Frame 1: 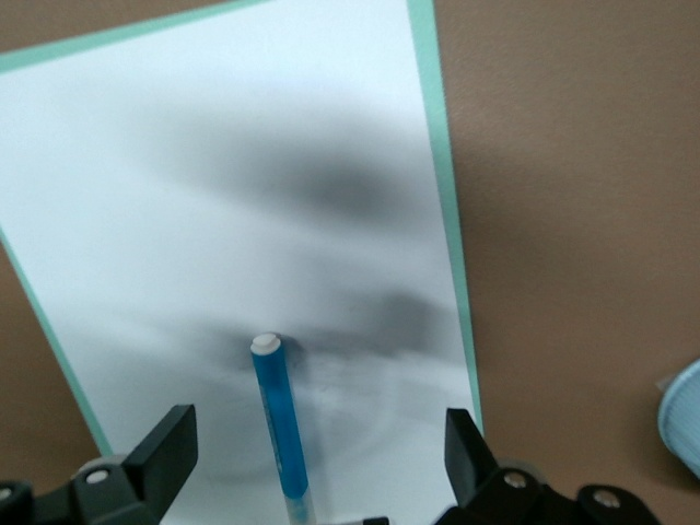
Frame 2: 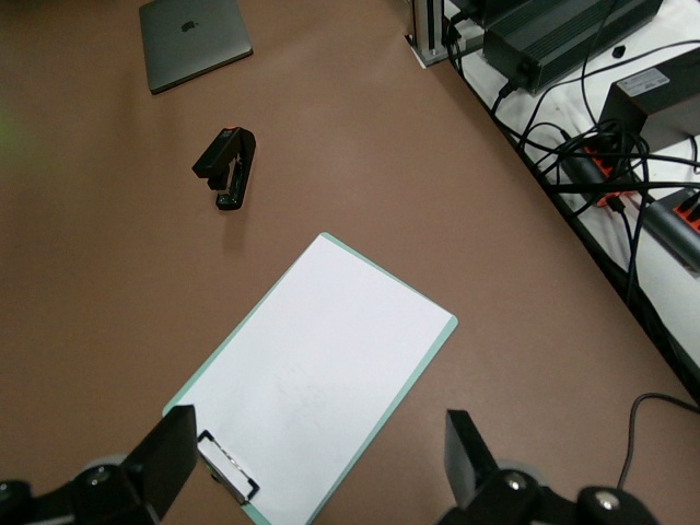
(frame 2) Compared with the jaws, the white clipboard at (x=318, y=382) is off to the left.
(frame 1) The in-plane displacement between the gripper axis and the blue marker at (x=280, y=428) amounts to 0.027 metres to the left and 0.034 metres down.
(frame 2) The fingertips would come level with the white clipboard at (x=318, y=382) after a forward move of 0.318 metres.
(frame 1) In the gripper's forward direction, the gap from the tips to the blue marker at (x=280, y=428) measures 0.056 metres.
